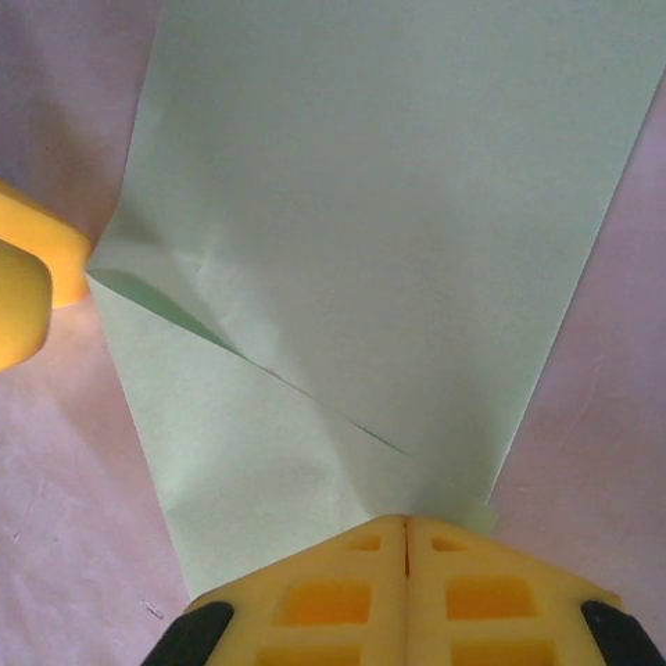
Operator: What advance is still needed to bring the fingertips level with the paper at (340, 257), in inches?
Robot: 1.0
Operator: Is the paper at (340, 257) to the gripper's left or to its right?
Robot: left
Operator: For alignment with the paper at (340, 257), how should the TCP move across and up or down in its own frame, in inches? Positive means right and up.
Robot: -0.4, 1.7
